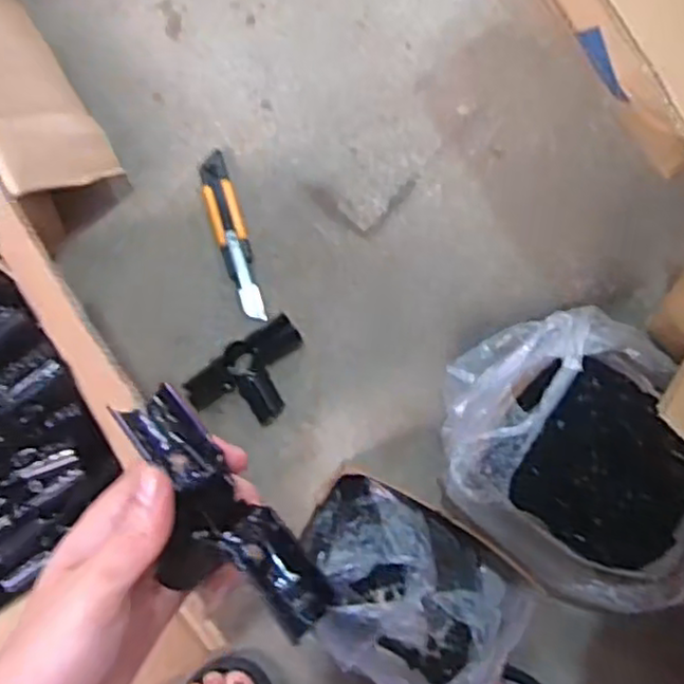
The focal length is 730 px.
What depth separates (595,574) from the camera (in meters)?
0.670

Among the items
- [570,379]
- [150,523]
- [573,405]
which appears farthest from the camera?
[573,405]

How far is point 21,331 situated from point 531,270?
50.8 centimetres

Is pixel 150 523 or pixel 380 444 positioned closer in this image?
pixel 150 523

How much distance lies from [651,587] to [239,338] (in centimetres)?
44.1

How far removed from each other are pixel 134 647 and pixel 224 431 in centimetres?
41.0

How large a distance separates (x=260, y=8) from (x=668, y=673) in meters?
0.799

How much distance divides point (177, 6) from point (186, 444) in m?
0.647

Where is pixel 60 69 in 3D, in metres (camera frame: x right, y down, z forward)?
(-0.312, -0.303, 0.778)

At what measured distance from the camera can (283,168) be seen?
79.0 cm

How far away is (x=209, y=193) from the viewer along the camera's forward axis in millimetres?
782

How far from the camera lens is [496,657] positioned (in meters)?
0.658

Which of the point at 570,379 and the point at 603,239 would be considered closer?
the point at 570,379

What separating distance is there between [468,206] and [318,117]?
0.191m

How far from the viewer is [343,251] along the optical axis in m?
0.773

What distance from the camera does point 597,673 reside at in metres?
0.738

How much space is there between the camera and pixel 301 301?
77.1cm

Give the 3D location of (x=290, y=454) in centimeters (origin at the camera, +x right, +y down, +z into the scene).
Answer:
(-5.5, 11.5, 76.4)

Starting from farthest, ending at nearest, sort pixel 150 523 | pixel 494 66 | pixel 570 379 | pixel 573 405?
pixel 494 66
pixel 573 405
pixel 570 379
pixel 150 523

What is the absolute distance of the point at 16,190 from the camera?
0.658 metres

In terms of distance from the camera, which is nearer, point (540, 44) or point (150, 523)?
point (150, 523)

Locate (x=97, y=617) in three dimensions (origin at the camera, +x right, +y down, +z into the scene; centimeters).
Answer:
(-10.2, 11.4, 30.2)

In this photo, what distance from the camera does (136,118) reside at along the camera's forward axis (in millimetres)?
799
